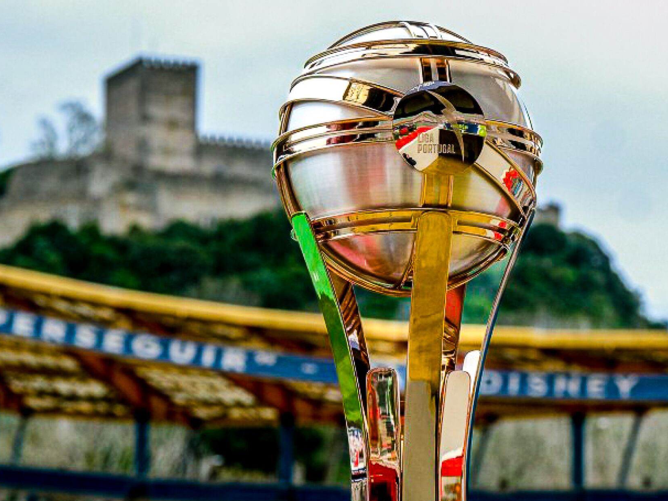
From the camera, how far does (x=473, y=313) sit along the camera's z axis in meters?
49.9

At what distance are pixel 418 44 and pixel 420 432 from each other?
0.93 m

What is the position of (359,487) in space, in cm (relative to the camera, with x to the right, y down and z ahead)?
(6, 56, 342)

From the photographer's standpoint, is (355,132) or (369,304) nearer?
(355,132)

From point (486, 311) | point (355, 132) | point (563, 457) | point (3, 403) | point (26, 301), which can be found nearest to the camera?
point (355, 132)

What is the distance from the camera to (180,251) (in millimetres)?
58510

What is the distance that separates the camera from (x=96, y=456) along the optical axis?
35.1 metres

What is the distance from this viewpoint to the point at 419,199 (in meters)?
3.34

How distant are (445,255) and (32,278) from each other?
11.1 meters

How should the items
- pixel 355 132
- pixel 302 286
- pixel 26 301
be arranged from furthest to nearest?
pixel 302 286
pixel 26 301
pixel 355 132

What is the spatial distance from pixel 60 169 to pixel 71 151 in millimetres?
4838

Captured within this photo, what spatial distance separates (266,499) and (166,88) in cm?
6149

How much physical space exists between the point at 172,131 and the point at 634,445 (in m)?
59.5

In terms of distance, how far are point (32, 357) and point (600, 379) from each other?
6.50 metres

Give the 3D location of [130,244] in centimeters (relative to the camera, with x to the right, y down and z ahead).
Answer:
(-852, -26, 6038)

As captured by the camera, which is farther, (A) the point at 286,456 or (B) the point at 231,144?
(B) the point at 231,144

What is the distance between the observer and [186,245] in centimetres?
5957

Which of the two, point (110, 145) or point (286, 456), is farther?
point (110, 145)

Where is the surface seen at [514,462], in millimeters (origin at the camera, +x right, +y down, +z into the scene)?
(4318, 5082, 34640)

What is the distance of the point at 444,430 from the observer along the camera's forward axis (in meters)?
3.34

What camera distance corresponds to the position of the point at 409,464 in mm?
3260

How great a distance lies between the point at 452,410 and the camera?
11.0ft

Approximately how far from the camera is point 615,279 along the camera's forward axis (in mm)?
64670
